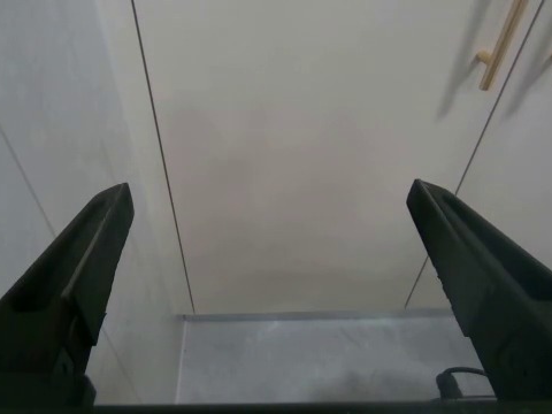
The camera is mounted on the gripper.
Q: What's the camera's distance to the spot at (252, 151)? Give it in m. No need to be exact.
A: 0.48
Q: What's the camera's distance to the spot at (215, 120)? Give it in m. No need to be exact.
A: 0.45
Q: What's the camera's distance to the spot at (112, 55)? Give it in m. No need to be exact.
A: 0.39
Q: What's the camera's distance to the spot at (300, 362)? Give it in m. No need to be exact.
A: 0.75
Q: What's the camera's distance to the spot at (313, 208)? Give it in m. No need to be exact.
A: 0.55
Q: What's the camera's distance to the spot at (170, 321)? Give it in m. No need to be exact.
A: 0.67
